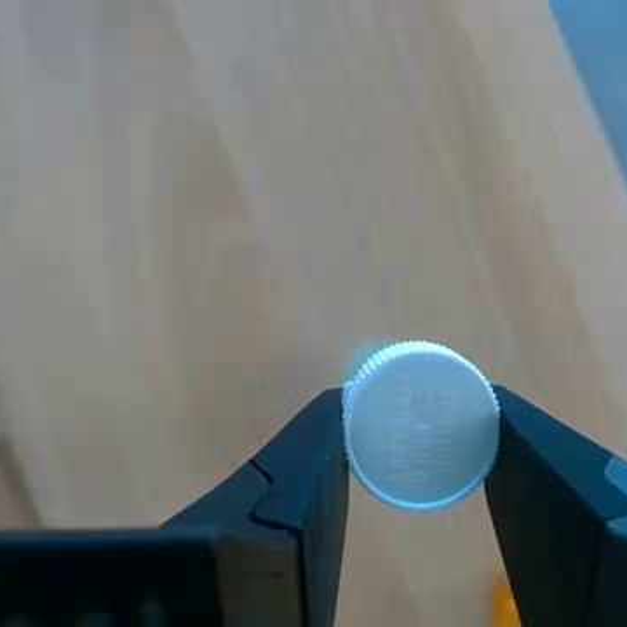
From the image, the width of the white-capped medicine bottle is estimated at 25 millimeters.
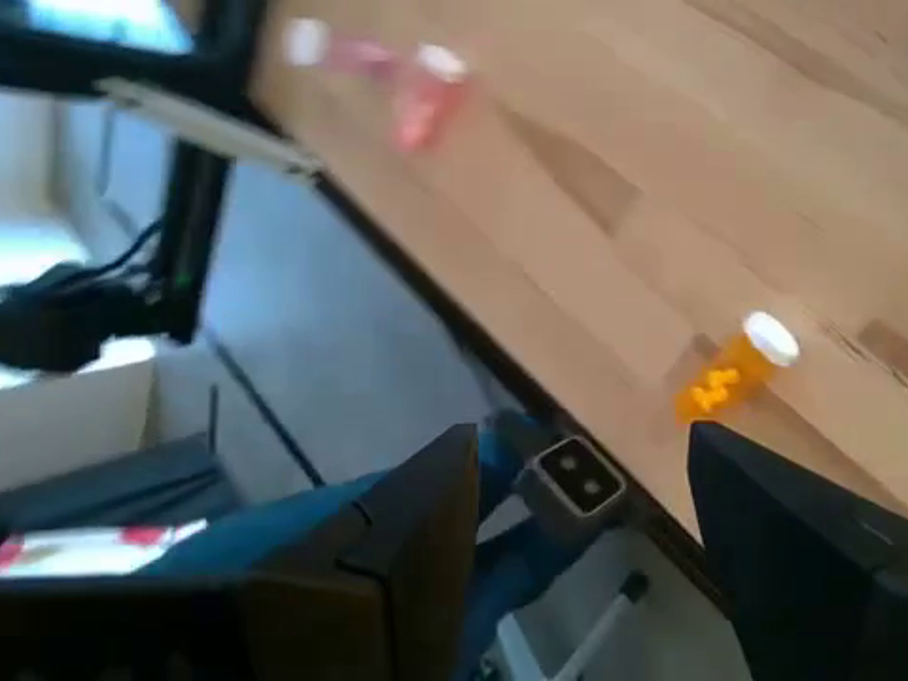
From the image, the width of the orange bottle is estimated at 27 millimeters.
